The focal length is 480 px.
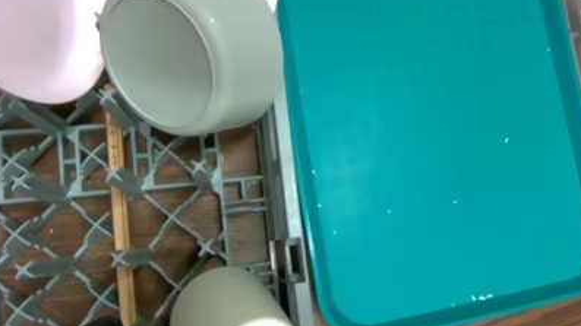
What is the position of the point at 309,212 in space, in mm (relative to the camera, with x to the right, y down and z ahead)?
(17, 43, 409)

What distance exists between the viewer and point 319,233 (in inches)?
16.22

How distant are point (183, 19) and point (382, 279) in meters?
0.268

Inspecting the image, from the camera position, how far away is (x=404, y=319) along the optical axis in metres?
0.406

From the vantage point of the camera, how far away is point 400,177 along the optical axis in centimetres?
43.0

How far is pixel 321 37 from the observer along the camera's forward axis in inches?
17.53

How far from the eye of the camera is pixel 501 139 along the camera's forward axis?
0.448 metres

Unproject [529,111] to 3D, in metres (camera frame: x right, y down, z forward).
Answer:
(0.242, -0.053, 0.457)

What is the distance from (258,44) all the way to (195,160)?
5.60 inches

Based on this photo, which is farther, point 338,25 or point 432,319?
point 338,25

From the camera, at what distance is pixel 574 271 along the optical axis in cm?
43.3

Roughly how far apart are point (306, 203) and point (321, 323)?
10.3 centimetres

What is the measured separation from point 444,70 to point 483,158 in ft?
0.310

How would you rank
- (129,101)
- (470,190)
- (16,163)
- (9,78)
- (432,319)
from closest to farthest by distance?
(9,78)
(129,101)
(16,163)
(432,319)
(470,190)

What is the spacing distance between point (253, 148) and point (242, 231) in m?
0.072

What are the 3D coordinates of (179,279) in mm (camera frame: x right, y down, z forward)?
(-87, 94, 394)

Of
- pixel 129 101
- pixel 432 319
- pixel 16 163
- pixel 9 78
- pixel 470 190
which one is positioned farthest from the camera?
pixel 470 190

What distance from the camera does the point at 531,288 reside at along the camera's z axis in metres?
0.425

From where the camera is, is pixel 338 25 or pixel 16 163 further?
pixel 338 25

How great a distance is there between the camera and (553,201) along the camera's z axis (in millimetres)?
443

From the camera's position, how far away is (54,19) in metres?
0.353

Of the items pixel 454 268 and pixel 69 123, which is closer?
pixel 69 123
